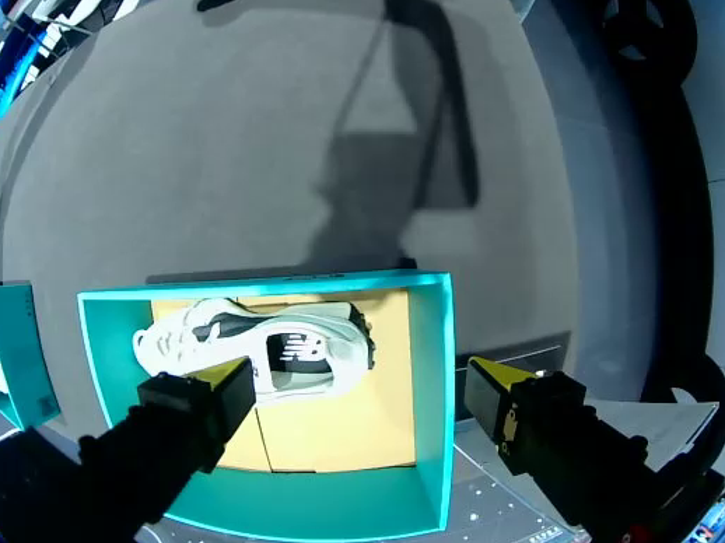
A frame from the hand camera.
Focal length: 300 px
(1) With the surface at column 423, row 389 as zero, what's the depth of the surface at column 477, row 186? (in cm)
Solution: about 5.3 centimeters
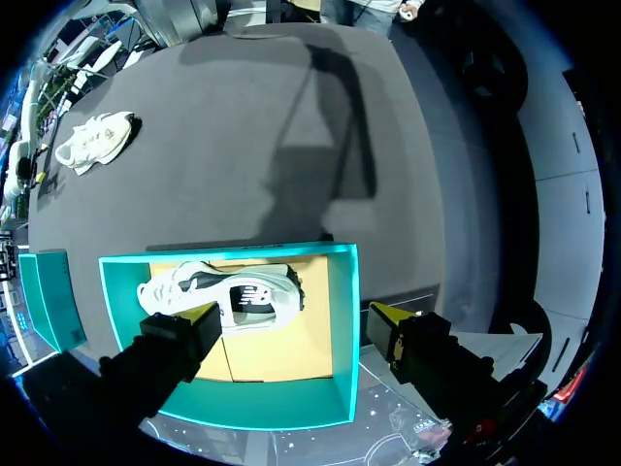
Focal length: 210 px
(2) With the surface at column 173, row 108 as zero, what's the depth of the surface at column 468, row 319? (in cm)
Solution: about 6.7 centimeters
